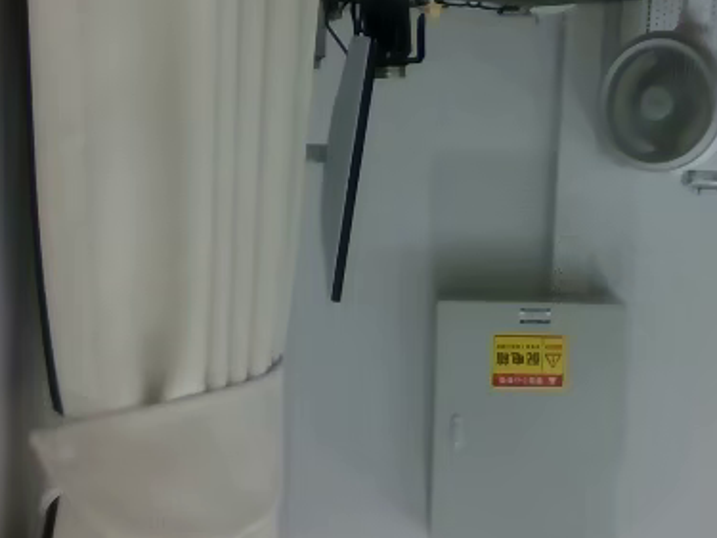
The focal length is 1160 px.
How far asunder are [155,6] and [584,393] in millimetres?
2617

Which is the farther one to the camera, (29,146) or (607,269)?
(607,269)

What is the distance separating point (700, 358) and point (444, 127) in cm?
95.4

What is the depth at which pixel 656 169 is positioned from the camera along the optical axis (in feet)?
9.680

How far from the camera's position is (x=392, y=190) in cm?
314.6

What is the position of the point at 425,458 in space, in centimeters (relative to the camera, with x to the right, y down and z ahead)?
(18.8, 53.0, 327.1)

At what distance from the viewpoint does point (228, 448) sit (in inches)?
31.49

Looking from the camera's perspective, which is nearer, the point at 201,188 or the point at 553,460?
the point at 201,188

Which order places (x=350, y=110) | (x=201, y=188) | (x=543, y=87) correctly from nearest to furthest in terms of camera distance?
(x=201, y=188) → (x=350, y=110) → (x=543, y=87)

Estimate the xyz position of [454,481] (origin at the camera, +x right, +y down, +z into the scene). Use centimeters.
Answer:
(26.5, 58.8, 323.9)

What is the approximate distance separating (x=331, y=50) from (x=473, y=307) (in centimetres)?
111.9

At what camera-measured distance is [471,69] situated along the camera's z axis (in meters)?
3.075

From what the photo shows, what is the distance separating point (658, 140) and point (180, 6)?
7.930ft

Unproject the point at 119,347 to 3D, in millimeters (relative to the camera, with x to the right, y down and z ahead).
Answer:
(-152, 50, 764)

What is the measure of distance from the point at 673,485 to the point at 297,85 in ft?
8.840

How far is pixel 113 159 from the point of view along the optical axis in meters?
0.734

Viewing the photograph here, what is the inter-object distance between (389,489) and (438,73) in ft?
3.820

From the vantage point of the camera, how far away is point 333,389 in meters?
3.254

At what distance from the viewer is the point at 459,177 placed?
3.129 metres

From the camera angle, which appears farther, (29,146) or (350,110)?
(350,110)

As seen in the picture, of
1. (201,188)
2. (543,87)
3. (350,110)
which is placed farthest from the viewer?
(543,87)

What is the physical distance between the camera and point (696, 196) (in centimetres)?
309.5

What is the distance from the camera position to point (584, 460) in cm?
320.9
